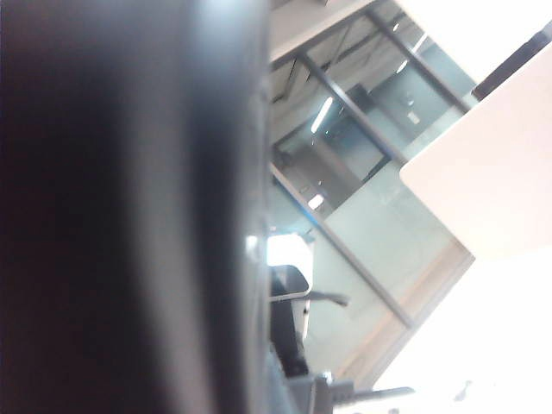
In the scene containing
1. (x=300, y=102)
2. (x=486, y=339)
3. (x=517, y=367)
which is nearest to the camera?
(x=517, y=367)

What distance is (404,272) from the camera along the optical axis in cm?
250.5

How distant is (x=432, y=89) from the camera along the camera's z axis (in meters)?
2.99

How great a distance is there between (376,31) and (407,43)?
26.9cm

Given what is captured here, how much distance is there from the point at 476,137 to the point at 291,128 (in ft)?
7.36

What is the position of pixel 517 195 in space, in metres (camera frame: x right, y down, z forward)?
(0.474, -0.021, 0.791)

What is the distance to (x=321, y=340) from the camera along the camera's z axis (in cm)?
233.4

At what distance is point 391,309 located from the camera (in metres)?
2.41

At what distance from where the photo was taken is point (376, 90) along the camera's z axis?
300.6 cm

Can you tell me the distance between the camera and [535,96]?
0.63 metres

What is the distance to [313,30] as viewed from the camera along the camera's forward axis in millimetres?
2593

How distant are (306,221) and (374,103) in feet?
3.54

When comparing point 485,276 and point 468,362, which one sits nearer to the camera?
point 468,362

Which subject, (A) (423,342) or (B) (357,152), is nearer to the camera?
(A) (423,342)

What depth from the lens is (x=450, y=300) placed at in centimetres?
101.9

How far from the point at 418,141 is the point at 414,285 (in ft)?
3.39

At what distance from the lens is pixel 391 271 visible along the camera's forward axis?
2.51m

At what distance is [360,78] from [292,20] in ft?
2.39

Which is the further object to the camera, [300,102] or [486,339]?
[300,102]

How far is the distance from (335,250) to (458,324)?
5.470 feet

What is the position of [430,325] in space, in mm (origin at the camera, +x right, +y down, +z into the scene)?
(374, 299, 983)

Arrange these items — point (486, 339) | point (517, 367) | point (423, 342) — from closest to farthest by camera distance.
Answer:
point (517, 367) → point (486, 339) → point (423, 342)

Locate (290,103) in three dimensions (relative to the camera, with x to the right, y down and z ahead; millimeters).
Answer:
(71, -786, 3028)
